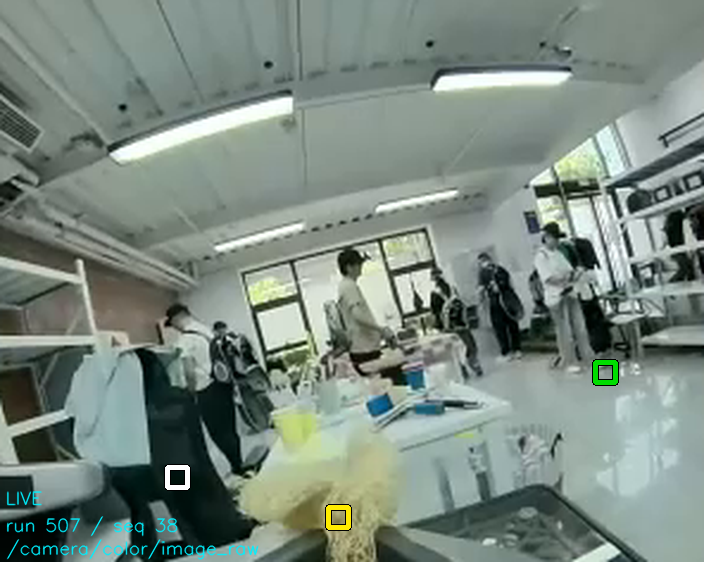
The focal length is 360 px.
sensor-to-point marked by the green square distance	2.9 m
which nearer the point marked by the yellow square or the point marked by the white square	the point marked by the yellow square
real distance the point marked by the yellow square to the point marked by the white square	1.2 m
